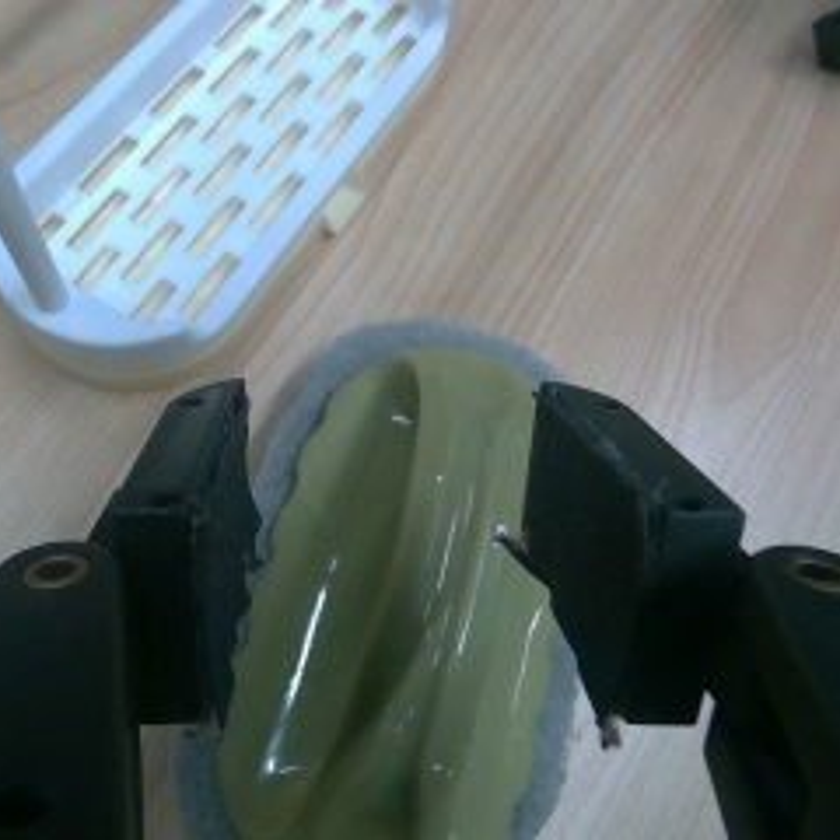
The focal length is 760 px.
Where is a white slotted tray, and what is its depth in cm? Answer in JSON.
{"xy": [183, 173], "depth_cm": 21.2}
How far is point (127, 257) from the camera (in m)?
0.199
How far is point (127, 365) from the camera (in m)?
0.184
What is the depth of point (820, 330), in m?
0.220
